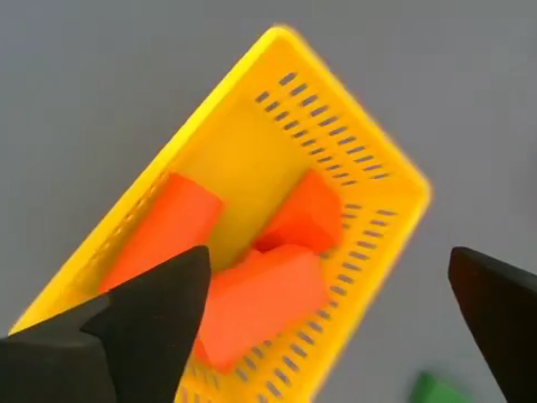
**Question:** Horizontally in the image, is the yellow tray @ (280, 123) on the left or the right of the red bar block @ (176, 225)?
**Answer:** right

**Question:** The red bar block @ (176, 225) is the goal: which vertical direction on screen gets the yellow tray @ (280, 123) there?
**Answer:** down

